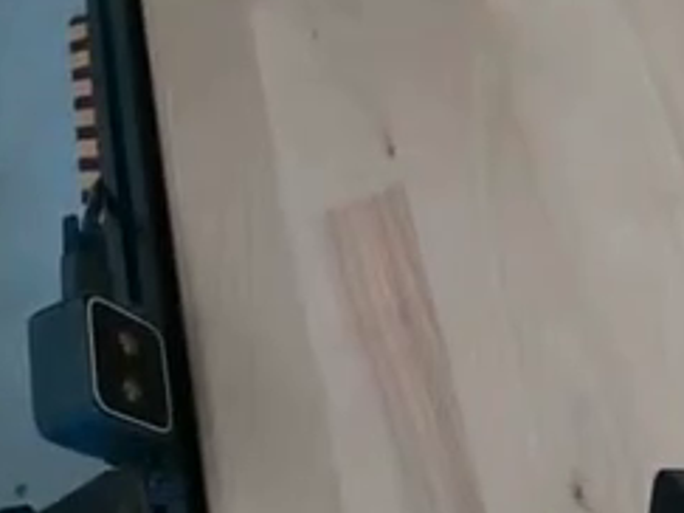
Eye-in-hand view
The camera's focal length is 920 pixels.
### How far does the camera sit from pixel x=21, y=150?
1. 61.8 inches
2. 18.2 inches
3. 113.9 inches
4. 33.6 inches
1

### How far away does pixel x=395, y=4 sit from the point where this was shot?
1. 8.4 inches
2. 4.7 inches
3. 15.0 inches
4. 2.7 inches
3

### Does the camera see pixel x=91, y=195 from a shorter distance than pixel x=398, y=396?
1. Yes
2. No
2

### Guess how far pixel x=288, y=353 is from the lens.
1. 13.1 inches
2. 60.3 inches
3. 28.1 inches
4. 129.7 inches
1

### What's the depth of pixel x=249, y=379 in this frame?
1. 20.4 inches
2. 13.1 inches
2

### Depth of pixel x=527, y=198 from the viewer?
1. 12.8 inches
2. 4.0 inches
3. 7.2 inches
1

